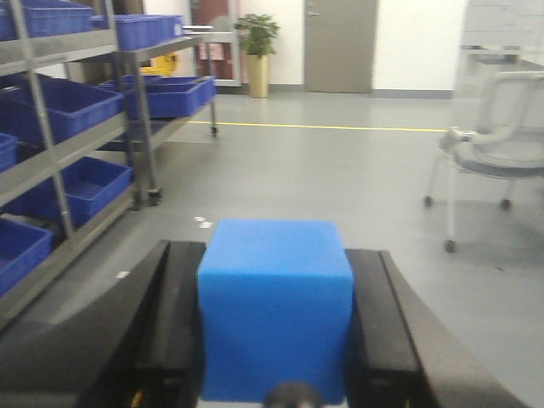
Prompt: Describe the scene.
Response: A dark gripper holds a blue block in the foreground, in a room with a smooth grey floor. Metal shelving with bins stands on the left, and a light-coloured wheeled chair is on the right. At the back there are a door and a potted plant.

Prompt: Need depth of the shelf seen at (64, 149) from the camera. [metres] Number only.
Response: 1.80

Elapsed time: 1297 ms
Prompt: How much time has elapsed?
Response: 1297 ms

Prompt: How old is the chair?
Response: I can't tell the chair's age from the photo.

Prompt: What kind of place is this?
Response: It looks like an indoor workspace or storage area with a smooth grey floor.

